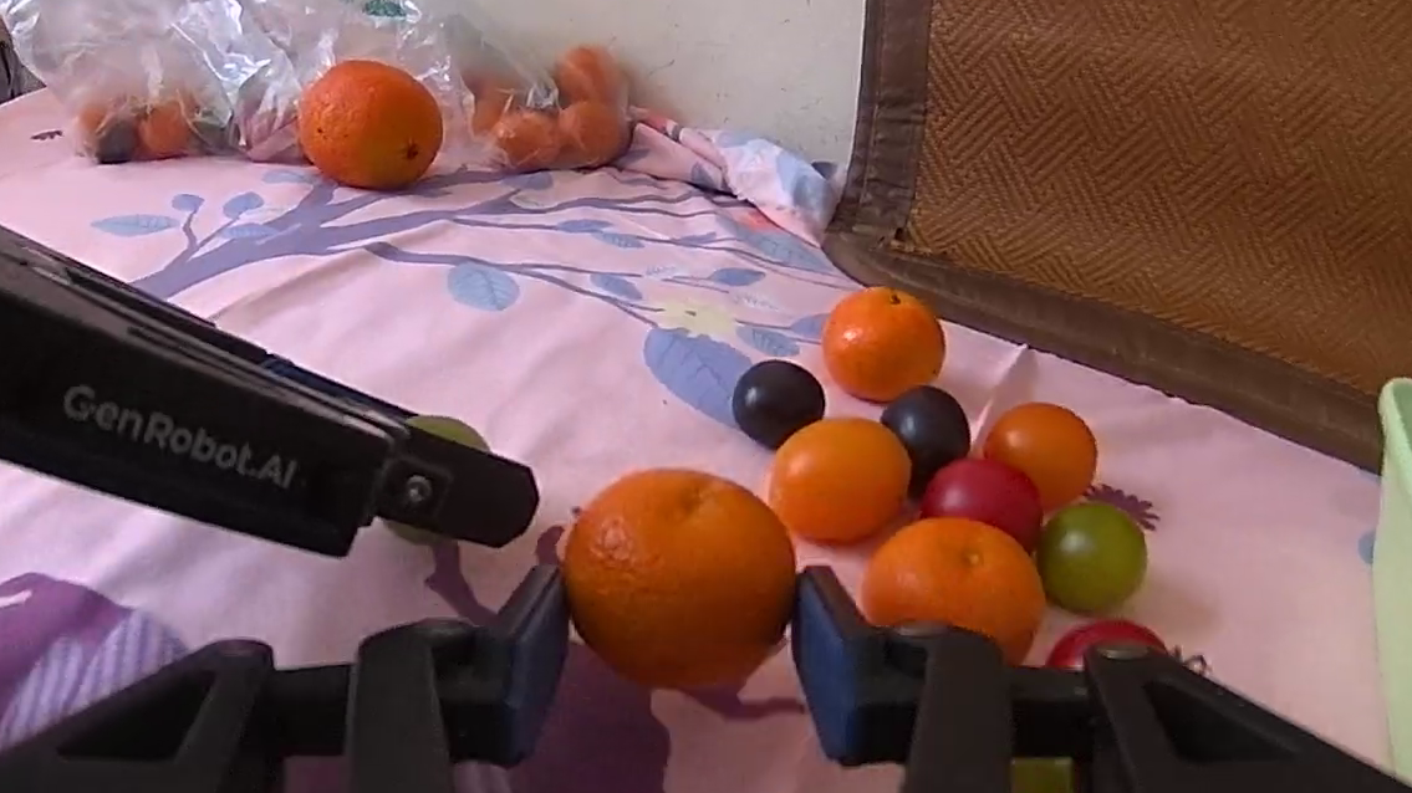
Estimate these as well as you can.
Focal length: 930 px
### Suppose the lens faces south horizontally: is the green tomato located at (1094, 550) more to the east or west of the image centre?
West.

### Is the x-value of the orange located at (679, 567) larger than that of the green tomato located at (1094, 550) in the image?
No.

